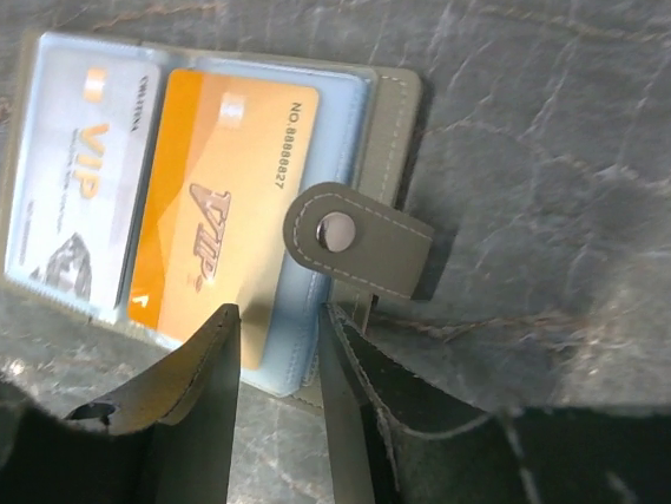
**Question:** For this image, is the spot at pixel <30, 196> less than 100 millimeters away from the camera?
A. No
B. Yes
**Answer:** A. No

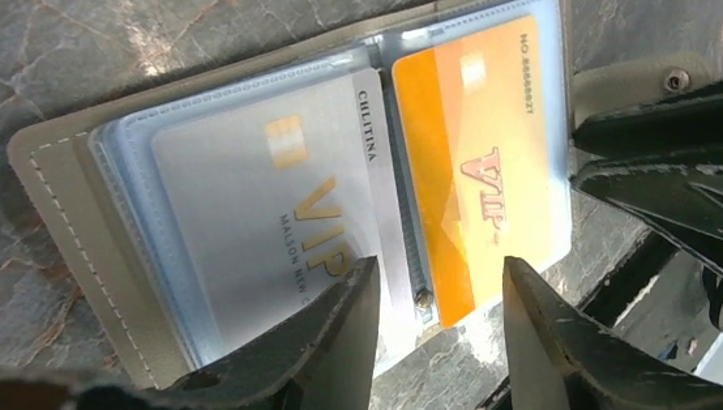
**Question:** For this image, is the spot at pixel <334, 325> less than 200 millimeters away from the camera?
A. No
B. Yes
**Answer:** B. Yes

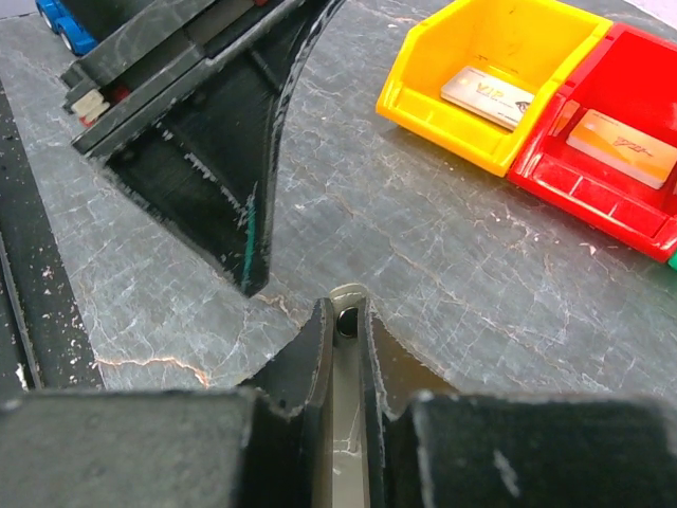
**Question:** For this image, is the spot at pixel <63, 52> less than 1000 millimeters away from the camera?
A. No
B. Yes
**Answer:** B. Yes

